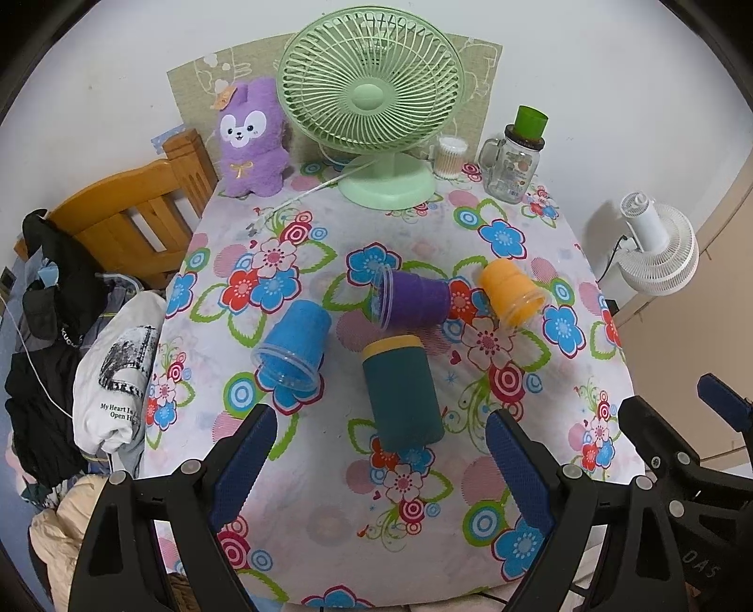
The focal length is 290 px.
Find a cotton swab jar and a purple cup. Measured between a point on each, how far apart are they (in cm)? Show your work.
Cotton swab jar: pixel (450, 156), depth ≈ 45.3 cm
Purple cup: pixel (414, 299), depth ≈ 30.7 cm
Offset in the image plane ≈ 29.9 cm
Depth offset = 45.3 - 30.7 = 14.6 cm
Straight-line distance = √(offset in the image plane² + depth offset²) = √(29.9² + 14.6²) = 33.3 cm
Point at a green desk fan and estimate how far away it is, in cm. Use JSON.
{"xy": [372, 104], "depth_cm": 24.9}
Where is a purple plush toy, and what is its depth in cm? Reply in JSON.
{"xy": [252, 137], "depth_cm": 37.1}
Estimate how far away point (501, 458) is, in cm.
9.6
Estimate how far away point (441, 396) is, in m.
0.319
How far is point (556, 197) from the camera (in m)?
0.617
